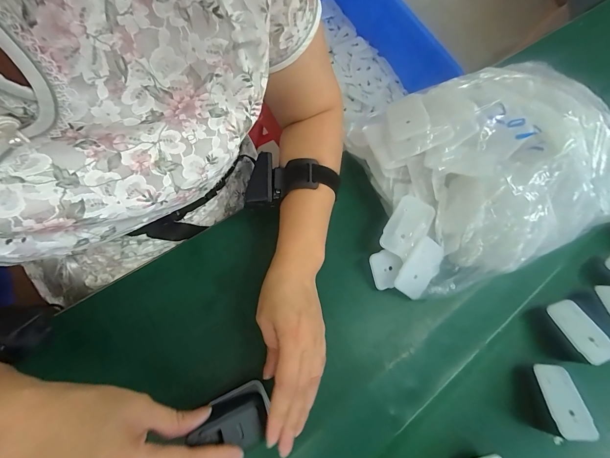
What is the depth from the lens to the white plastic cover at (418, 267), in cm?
33.2
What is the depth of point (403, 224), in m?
0.33
